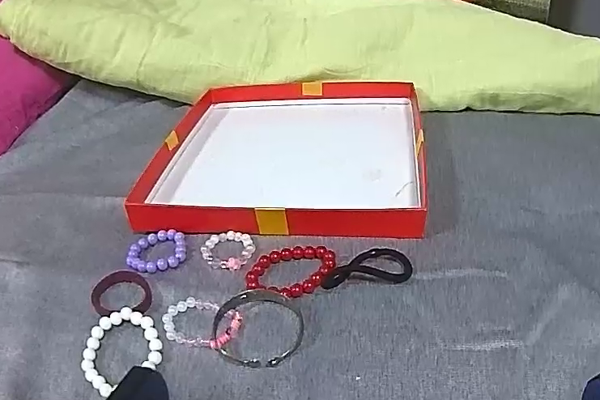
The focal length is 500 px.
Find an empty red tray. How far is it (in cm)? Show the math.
Location: (282, 158)
Edges: (154, 154), (425, 161)
Size in pixels = √((425 − 154)² + (161 − 154)²) = 271 px
Physical size ≈ 28.2 cm
Distance = focal length × physical size / size in pixels = 500 × 28.2 / 271 = 52.0 cm
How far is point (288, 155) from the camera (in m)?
0.512
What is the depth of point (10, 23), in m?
0.542
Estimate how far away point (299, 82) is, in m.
0.611
